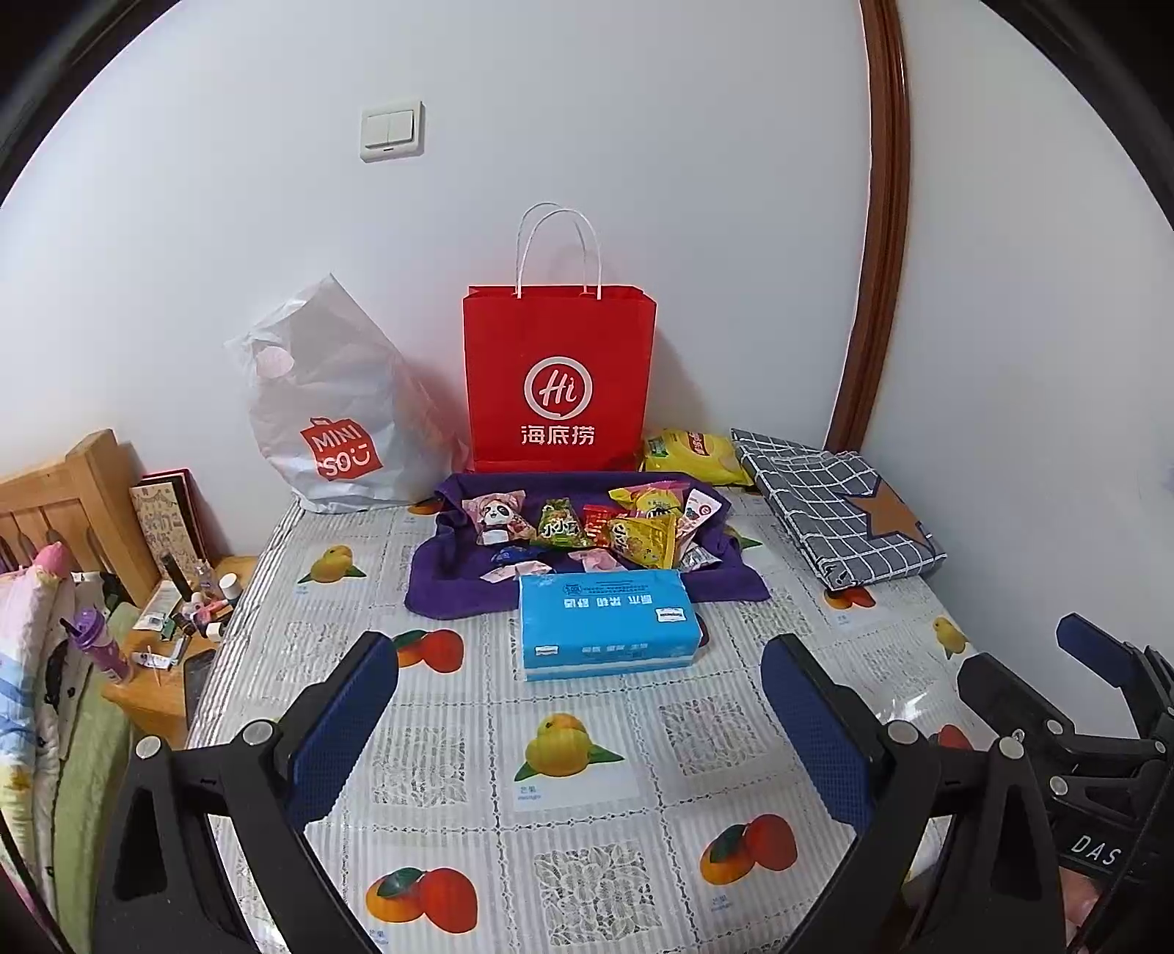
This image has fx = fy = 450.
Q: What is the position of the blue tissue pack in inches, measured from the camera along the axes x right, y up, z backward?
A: (0.9, -3.7, -14.8)
